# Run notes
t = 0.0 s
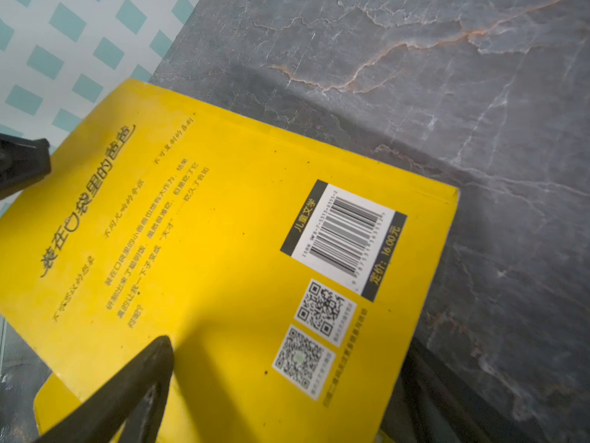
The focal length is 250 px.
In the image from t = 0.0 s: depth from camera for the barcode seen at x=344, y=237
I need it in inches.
3.9 inches
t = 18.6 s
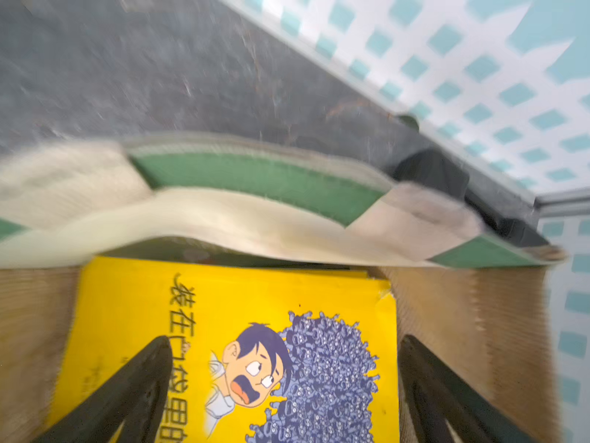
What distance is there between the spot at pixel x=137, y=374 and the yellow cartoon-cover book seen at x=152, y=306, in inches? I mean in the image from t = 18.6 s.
3.4 inches
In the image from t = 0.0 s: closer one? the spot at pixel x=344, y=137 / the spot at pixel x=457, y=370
the spot at pixel x=457, y=370
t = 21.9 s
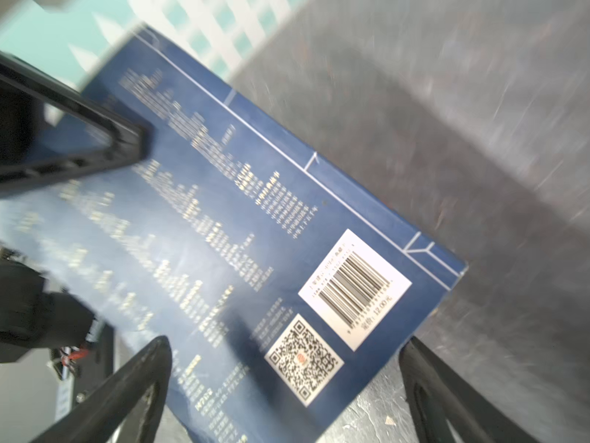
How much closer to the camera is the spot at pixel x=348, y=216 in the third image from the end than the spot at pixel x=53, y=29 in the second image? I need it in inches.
6.1 inches
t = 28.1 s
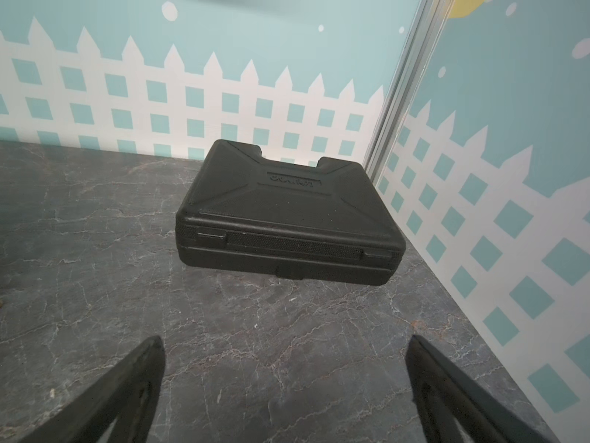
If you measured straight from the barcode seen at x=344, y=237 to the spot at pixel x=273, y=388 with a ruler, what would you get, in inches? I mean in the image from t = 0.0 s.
2.2 inches
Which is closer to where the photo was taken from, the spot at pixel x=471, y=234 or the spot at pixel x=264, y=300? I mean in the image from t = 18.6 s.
the spot at pixel x=471, y=234
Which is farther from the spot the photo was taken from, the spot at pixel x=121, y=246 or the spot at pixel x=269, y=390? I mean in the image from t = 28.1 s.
the spot at pixel x=121, y=246
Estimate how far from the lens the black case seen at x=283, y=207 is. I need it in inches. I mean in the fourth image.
10.2 inches
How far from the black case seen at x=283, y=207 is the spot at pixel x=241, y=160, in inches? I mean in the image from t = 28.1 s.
4.1 inches
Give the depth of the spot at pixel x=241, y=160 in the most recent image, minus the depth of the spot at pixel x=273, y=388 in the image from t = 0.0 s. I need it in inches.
9.1 inches
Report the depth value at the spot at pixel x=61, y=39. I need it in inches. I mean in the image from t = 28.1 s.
13.5 inches
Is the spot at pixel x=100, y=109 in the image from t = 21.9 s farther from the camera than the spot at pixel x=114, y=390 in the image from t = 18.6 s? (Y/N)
Y
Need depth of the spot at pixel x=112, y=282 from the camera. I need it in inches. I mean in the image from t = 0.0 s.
4.6 inches
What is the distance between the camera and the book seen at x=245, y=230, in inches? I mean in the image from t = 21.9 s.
4.4 inches
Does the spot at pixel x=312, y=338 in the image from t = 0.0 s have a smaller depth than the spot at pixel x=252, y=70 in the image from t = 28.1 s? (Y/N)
Y
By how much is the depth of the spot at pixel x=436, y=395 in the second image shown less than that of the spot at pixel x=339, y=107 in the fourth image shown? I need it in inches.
15.8 inches
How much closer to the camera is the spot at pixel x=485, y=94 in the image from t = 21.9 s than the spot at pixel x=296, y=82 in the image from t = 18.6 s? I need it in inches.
5.1 inches
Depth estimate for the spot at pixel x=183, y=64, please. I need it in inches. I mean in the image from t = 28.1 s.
15.4 inches
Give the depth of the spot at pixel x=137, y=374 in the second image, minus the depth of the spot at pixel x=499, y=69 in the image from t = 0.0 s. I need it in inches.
-1.4 inches
